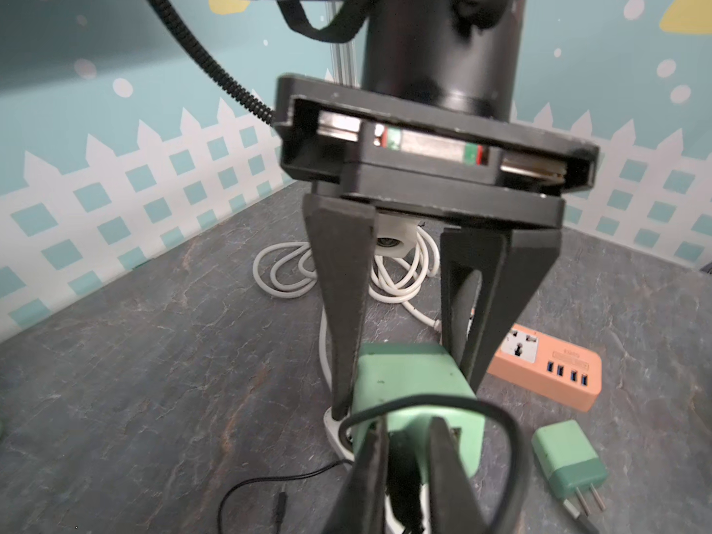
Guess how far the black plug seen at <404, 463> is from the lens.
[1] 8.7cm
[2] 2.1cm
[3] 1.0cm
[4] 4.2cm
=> 1
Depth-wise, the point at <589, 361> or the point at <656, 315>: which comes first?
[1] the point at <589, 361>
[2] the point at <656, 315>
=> 1
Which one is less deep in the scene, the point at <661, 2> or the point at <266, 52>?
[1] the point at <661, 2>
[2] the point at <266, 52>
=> 1
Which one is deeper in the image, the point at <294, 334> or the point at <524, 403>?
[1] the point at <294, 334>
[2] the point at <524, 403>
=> 1
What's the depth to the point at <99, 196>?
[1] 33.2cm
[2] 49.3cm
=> 2
